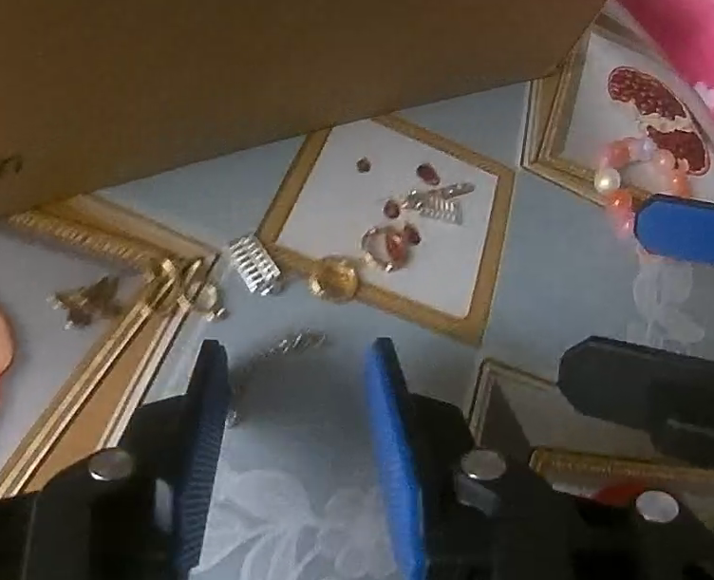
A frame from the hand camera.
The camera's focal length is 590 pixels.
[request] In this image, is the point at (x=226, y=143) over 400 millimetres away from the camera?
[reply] no
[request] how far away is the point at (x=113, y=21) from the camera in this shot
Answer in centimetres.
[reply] approximately 9.5 centimetres
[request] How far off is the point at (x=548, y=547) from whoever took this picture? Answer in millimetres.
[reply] approximately 68 millimetres
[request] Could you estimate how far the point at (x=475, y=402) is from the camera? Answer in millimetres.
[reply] approximately 150 millimetres
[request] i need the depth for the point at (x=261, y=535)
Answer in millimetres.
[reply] approximately 121 millimetres
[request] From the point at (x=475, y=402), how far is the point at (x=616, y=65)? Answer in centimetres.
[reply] approximately 18.9 centimetres
